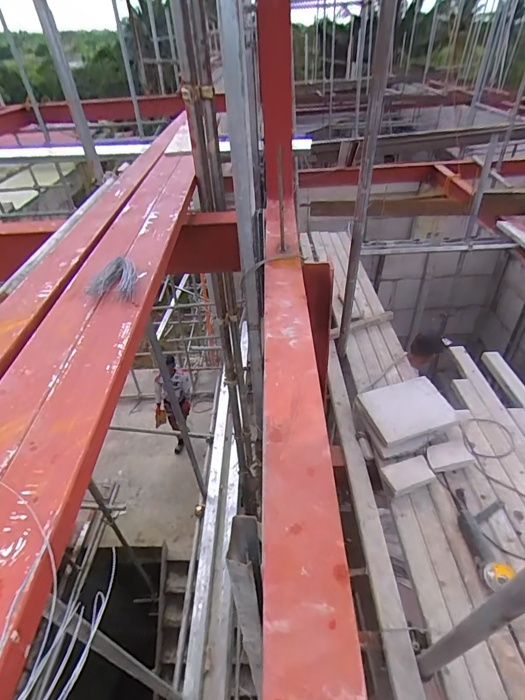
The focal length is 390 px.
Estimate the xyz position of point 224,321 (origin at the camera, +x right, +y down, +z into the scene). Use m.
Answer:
(-0.216, -0.166, 2.217)

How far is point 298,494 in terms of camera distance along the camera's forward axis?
1.810 ft

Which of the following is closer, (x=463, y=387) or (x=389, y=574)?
(x=389, y=574)

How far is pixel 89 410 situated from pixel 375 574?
117.2 cm

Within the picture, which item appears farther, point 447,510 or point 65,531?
point 447,510

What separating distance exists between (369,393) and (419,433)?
0.873ft

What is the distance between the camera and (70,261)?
1.047m

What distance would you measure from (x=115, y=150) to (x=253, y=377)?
74.18 inches

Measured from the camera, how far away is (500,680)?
42.00 inches

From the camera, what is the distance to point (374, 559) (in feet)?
4.474

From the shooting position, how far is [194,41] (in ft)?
4.575

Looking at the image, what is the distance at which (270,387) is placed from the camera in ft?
2.356

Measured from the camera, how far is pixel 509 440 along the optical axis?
170.1cm

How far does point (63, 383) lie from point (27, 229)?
4.062 ft

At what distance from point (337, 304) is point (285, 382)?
1.926 m

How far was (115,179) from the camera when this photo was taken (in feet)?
5.589

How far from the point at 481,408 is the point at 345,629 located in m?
1.712

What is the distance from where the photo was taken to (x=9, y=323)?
788 millimetres

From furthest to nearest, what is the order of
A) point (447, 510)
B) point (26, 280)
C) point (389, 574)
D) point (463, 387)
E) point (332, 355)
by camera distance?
point (332, 355) → point (463, 387) → point (447, 510) → point (389, 574) → point (26, 280)

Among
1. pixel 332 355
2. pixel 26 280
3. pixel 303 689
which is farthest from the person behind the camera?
pixel 332 355

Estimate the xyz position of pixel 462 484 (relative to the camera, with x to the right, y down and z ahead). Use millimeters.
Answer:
(784, 528, 1513)

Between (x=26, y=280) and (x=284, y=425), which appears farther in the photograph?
(x=26, y=280)

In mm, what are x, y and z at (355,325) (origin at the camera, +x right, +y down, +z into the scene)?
(577, -150, 2405)
